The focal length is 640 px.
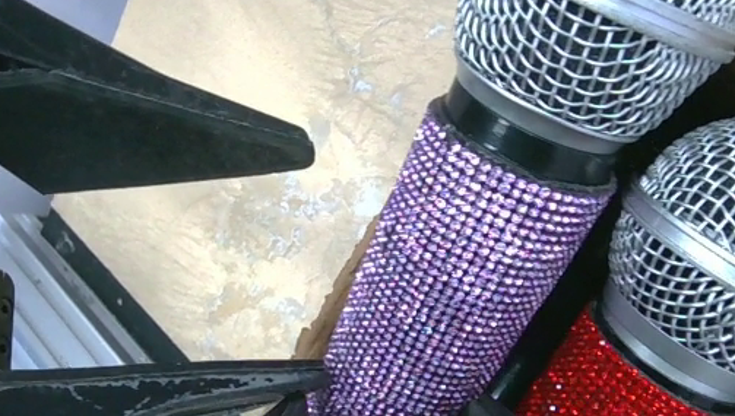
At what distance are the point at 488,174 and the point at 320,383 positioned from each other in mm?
63

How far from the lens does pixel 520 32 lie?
107 mm

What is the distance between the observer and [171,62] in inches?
15.91

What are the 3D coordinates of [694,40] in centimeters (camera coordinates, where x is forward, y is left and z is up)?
(9.9, -5.2, 2.7)

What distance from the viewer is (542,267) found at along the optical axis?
0.400 ft

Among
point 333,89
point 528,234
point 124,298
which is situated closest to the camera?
point 528,234

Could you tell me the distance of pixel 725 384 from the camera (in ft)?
0.371

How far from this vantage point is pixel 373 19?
0.323 meters

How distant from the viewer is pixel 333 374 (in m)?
0.144

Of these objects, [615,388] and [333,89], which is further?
[333,89]

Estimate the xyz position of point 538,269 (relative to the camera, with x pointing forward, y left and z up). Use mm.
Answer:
(122, -33, -12)

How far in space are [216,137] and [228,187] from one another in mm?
223

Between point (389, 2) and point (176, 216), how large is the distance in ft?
0.609

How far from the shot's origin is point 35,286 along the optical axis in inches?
18.63

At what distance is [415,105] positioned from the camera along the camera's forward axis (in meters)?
0.308

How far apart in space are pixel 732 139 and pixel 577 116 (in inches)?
1.15

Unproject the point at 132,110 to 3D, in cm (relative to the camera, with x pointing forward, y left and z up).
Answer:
(14.2, 5.1, 2.1)

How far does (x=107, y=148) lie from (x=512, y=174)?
3.86 inches

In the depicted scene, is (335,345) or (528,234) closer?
(528,234)

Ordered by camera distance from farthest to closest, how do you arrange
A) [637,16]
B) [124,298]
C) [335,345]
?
[124,298]
[335,345]
[637,16]

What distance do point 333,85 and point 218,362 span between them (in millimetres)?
225

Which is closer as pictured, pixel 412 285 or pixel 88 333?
pixel 412 285

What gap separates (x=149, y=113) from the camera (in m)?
0.144
